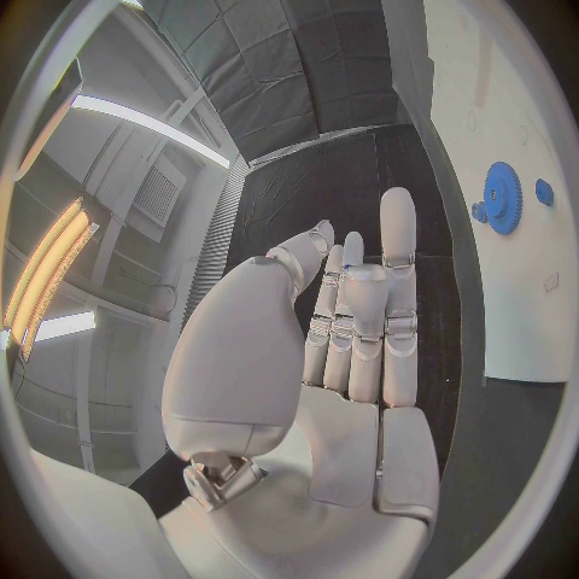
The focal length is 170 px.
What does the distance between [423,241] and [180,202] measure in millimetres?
2348

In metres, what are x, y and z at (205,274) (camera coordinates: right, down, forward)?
(-0.685, -0.107, 1.187)

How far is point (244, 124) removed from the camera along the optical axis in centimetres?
95.0

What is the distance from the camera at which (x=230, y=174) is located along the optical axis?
1473mm

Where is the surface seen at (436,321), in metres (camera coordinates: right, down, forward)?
(0.595, 0.101, 0.521)

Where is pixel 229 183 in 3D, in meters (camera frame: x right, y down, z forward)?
(-0.618, -0.848, 1.419)

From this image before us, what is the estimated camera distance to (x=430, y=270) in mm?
572

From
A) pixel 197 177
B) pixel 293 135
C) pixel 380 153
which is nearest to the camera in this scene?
pixel 380 153

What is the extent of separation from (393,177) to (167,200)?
2151mm

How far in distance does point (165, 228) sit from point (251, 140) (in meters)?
1.314

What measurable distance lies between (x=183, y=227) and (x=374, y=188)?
1883mm

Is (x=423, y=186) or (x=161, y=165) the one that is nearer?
(x=423, y=186)

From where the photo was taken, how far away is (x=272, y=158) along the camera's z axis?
1206mm

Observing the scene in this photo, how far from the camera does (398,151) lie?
0.718 metres

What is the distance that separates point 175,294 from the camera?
137.4 cm

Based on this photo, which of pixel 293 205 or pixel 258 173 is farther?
pixel 258 173

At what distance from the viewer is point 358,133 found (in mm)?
879

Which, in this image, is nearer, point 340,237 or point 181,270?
point 340,237

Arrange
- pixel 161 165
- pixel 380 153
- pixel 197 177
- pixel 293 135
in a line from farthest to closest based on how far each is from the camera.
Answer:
pixel 197 177 > pixel 161 165 > pixel 293 135 > pixel 380 153

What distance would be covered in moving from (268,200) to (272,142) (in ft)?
1.425

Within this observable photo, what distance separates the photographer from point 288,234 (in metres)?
0.905

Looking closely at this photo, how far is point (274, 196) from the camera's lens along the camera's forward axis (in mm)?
1053

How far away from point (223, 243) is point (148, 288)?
1.072 metres
